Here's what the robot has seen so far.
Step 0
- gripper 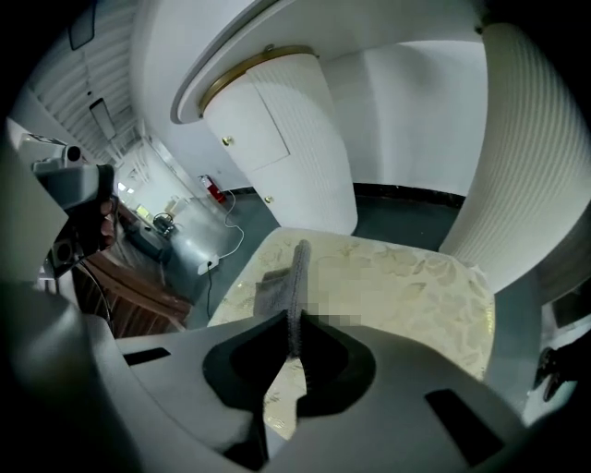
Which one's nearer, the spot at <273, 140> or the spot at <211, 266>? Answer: The spot at <273, 140>
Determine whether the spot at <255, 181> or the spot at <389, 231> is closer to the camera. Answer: The spot at <255, 181>
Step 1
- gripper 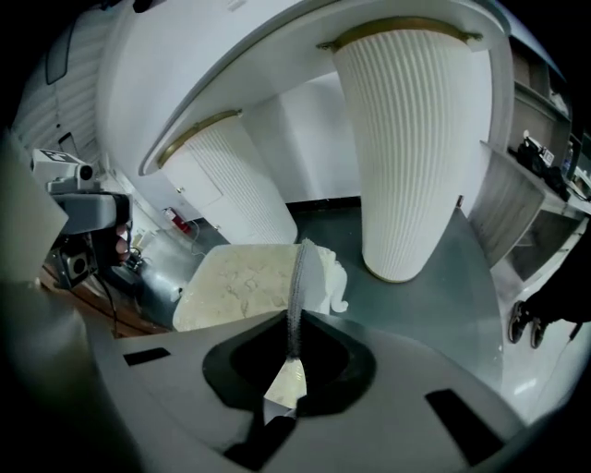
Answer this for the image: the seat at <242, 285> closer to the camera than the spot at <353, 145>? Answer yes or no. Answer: Yes
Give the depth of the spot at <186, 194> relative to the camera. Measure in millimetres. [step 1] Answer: 461 mm
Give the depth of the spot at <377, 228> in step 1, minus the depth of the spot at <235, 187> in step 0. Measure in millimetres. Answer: -1225 mm
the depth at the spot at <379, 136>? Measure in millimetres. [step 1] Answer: 205 mm
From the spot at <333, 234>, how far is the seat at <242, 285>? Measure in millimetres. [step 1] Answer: 674 mm
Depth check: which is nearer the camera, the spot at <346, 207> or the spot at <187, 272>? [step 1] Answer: The spot at <346, 207>
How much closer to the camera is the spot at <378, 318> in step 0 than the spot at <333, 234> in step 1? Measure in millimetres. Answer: 709 mm
